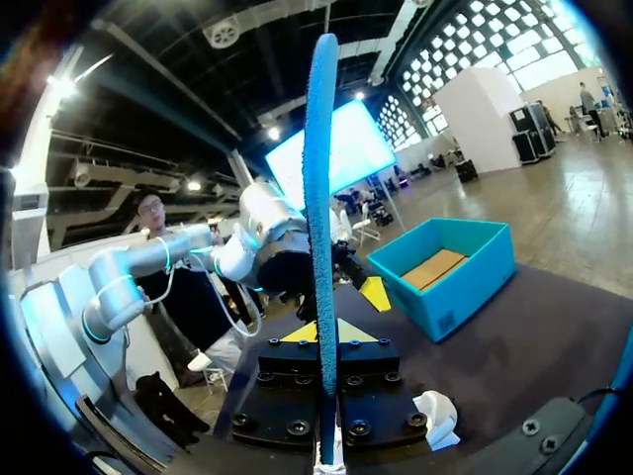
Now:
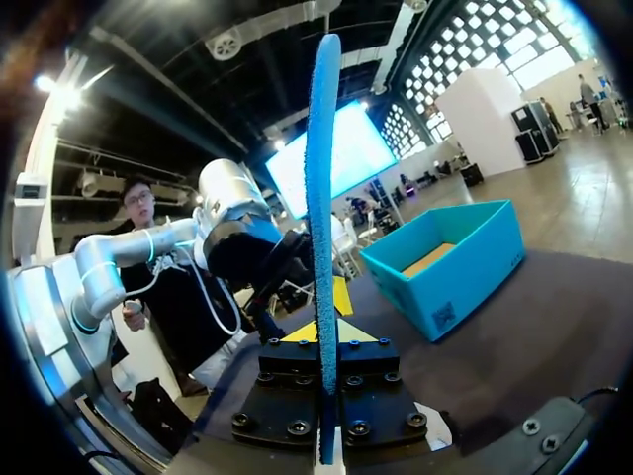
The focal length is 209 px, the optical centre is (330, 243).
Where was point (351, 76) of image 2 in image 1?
[349, 67]
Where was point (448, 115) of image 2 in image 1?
[445, 109]
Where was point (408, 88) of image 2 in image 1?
[406, 80]
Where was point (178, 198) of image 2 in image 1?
[170, 186]
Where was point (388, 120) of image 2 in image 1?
[383, 111]
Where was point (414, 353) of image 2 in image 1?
[417, 351]
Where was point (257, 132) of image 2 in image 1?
[251, 119]
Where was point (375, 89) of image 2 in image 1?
[372, 80]
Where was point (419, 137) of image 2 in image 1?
[415, 128]
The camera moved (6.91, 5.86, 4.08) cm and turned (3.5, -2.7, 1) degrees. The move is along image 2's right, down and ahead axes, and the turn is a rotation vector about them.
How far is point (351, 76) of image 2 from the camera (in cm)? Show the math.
Match in image 1: (349, 67)
Lens distortion: too large to triangulate
Depth ≈ 500.7 cm
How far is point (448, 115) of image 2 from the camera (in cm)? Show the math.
Match in image 1: (445, 109)
Lens distortion: too large to triangulate
Depth ≈ 457.4 cm
